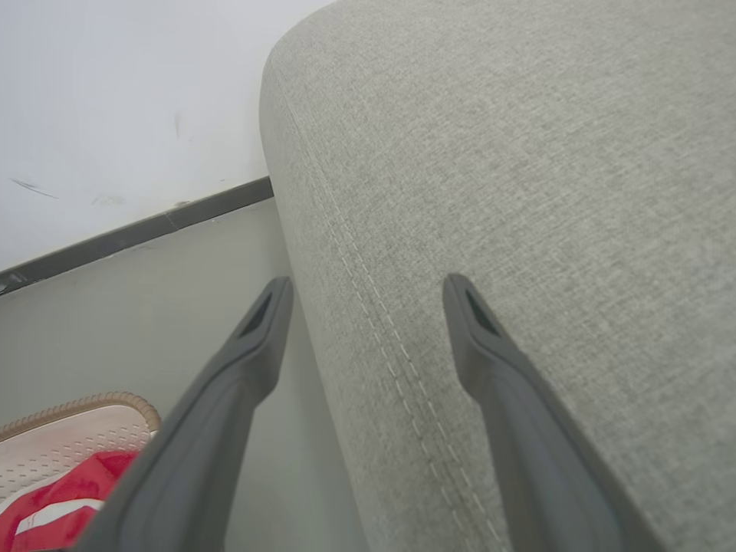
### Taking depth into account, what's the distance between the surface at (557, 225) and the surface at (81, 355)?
About 69.3 centimeters.

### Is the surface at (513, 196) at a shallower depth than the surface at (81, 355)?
Yes.

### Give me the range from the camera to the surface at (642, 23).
About 16.8 centimeters.

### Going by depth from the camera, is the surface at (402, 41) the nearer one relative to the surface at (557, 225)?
No.

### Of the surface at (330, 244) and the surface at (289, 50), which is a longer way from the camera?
The surface at (289, 50).

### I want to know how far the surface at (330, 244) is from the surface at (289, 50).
About 19.9 centimeters.

